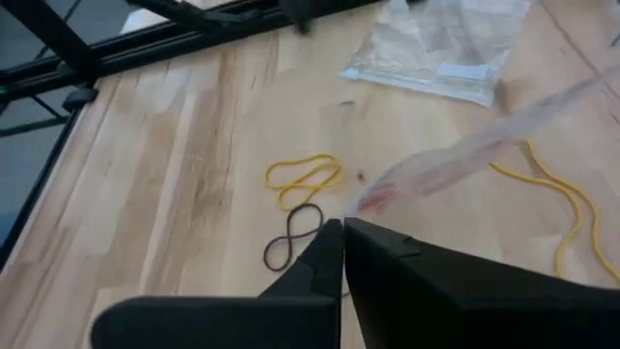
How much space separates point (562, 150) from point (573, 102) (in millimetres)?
55

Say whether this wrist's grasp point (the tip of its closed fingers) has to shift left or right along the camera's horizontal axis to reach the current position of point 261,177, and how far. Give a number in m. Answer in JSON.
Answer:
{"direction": "left", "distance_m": 0.061}

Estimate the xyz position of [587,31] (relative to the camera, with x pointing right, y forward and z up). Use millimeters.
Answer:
(275, 308, 144)

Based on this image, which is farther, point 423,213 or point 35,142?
point 35,142

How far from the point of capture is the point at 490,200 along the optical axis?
0.25 m

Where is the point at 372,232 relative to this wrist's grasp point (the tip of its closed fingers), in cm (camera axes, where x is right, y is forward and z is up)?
(0.7, -2.2, 0.3)

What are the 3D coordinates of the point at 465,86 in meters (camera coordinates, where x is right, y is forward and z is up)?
(0.154, 0.310, 0.089)

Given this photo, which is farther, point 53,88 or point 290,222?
point 53,88

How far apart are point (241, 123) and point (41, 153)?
0.31 m

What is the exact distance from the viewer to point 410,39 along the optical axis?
0.37 meters

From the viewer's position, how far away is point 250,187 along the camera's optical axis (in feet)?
1.03

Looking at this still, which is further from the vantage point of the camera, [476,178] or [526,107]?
[526,107]

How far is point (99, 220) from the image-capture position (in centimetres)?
34.4

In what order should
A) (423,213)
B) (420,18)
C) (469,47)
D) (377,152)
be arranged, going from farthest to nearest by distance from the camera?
(420,18)
(469,47)
(377,152)
(423,213)

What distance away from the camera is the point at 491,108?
0.29 metres

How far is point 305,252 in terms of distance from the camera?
7.8 centimetres

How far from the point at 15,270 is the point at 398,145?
0.43 metres

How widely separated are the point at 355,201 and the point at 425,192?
6.0 cm

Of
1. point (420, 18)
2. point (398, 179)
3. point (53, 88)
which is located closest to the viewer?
point (398, 179)

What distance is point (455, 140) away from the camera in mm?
283

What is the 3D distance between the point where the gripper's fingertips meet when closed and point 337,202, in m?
0.17

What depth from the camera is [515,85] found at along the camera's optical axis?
0.30 meters

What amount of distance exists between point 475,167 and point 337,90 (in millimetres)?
168

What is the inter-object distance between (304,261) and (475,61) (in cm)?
33.3

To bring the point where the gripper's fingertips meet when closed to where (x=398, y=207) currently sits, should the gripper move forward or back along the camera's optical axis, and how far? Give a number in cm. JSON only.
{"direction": "forward", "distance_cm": 15.5}

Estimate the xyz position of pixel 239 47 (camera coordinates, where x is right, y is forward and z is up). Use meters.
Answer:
(-0.103, 0.452, 0.188)

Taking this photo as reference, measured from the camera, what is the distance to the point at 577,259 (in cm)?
21.1
